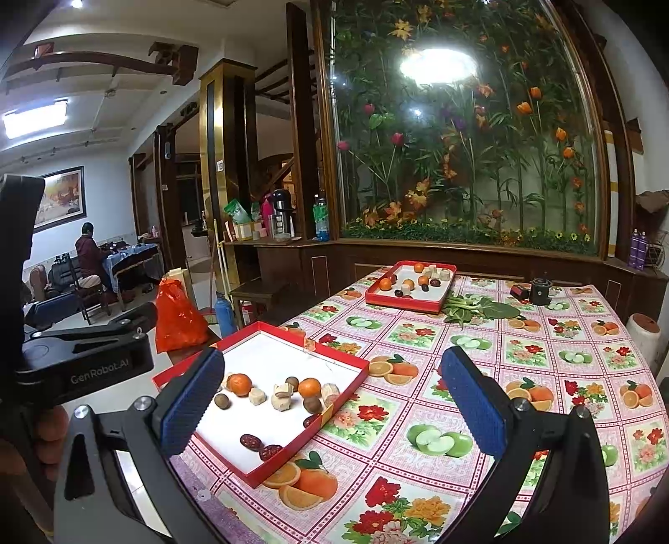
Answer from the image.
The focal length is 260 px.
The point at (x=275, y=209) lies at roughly 201.9 centimeters from the camera.
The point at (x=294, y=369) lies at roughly 41.5 centimeters from the camera.
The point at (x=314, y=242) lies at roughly 176.4 centimeters from the camera.
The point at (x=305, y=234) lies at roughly 183.7 centimeters from the camera.
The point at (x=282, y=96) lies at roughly 352.8 centimeters from the camera.
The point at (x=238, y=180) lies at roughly 214.6 centimeters from the camera.
